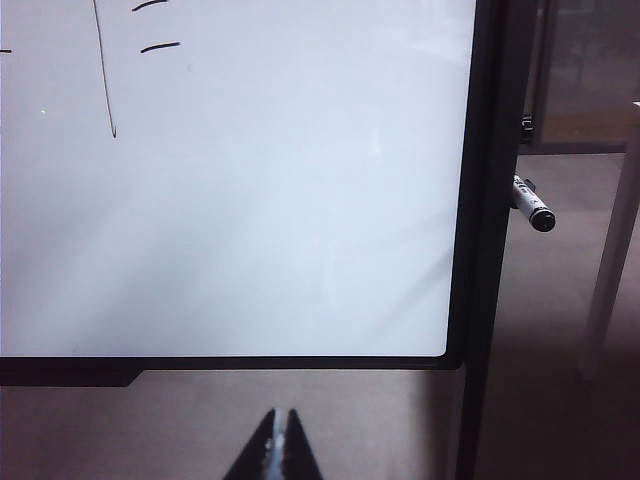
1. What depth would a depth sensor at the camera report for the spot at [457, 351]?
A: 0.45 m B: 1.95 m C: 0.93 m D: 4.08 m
A
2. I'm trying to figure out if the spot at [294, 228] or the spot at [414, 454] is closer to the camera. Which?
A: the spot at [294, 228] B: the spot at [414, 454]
A
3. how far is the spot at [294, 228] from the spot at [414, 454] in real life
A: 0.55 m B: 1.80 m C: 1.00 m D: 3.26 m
C
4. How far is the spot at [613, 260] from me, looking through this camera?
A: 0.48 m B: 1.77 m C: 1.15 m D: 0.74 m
C
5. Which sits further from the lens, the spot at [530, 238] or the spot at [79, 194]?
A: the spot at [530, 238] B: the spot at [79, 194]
A
